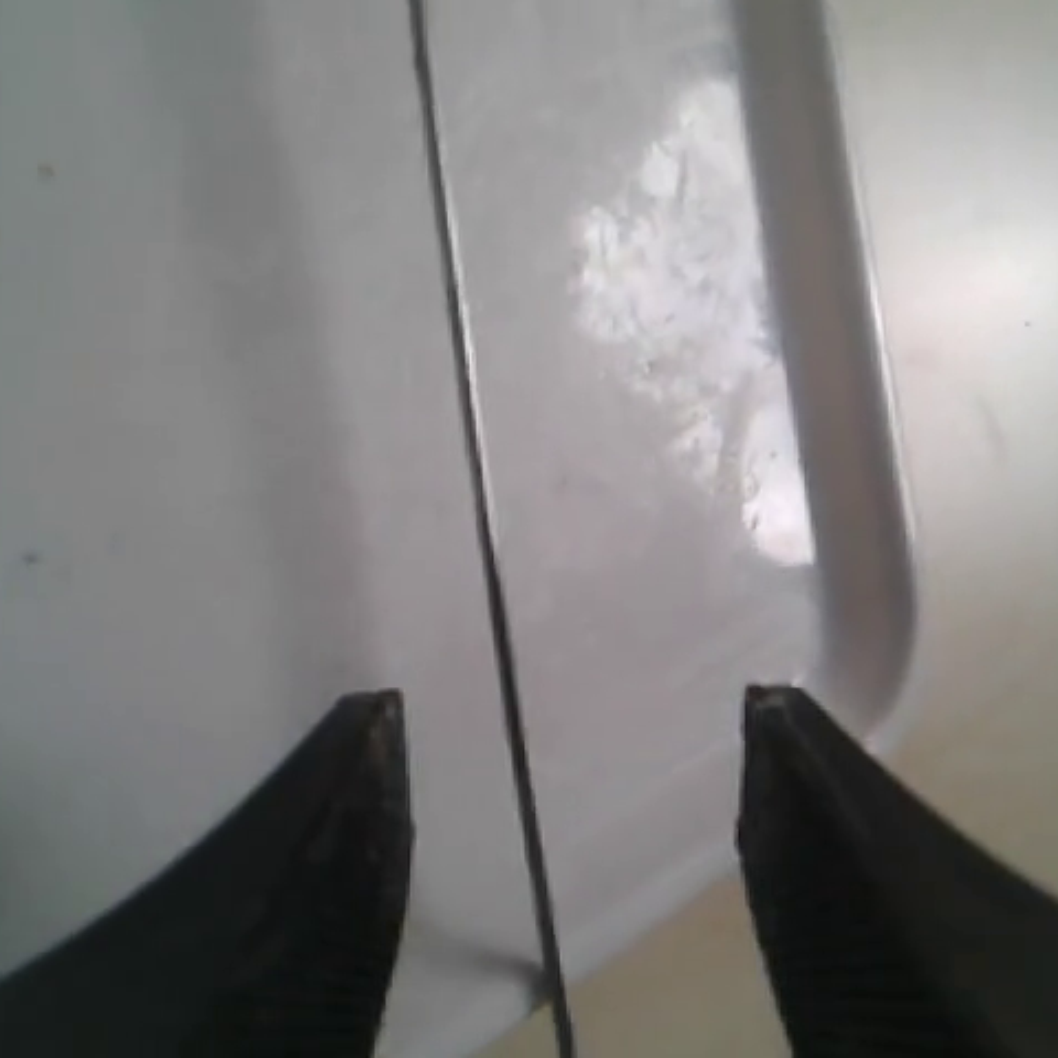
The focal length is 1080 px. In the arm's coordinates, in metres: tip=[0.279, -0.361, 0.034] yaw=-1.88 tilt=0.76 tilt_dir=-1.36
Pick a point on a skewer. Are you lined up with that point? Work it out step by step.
Skewer: pixel (486, 554)
Going straight down, the gripper lands at: (381, 704)
Error right in the image ≈ 0.019 m
Error up in the image ≈ 0.021 m
Image right, in the arm's axes = (cos(yaw), sin(yaw)) = (cos(-1.88), sin(-1.88)) = (-0.304, -0.953)
Image up, in the arm's axes = (-sin(yaw), cos(yaw)) = (0.953, -0.304)
Move = error right * image right + error up * image up = 0.019 * (-0.304, -0.953) + 0.021 * (0.953, -0.304) = (0.014, -0.024) m
Target = tip + move = (0.279, -0.361) + (0.014, -0.024) = (0.293, -0.385) m
Distance to move = sqrt(0.014^2 + (-0.024)^2) = 0.028 m
Lined up (within 0.02 m)? 0.028 >= 0.02, so no
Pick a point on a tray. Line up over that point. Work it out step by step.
Tray: pixel (834, 441)
Going straight down, the gripper lands at: (381, 704)
Error right in the image ≈ 0.099 m
Error up in the image ≈ 0.039 m
Image right, in the arm's axes = (cos(yaw), sin(yaw)) = (cos(-1.88), sin(-1.88)) = (-0.304, -0.953)
Image up, in the arm's axes = (-sin(yaw), cos(yaw)) = (0.953, -0.304)
Move = error right * image right + error up * image up = 0.099 * (-0.304, -0.953) + 0.039 * (0.953, -0.304) = (0.007, -0.106) m
Target = tip + move = (0.279, -0.361) + (0.007, -0.106) = (0.286, -0.467) m
Distance to move = sqrt(0.007^2 + (-0.106)^2) = 0.106 m
Already lined up (within 0.02 m)? 0.106 >= 0.02, so no
